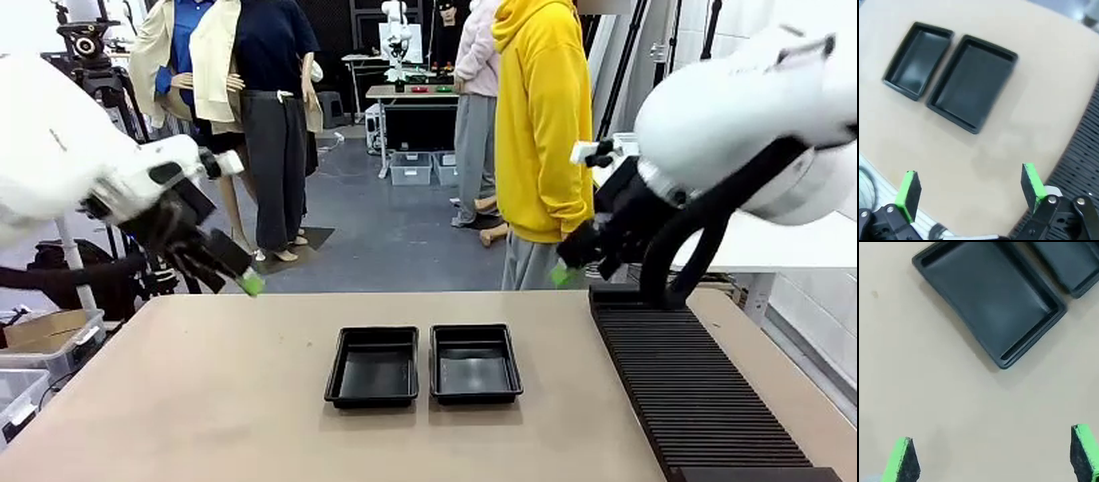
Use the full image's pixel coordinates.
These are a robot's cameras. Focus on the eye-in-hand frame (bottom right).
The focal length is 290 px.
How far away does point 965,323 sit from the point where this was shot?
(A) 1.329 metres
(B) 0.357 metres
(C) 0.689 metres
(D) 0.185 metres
(B)
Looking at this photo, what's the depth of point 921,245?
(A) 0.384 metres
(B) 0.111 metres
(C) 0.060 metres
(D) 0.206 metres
(A)
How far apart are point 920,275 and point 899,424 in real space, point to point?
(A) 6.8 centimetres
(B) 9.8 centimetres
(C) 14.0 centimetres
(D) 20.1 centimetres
(D)
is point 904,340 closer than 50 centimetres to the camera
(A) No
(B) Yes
(B)
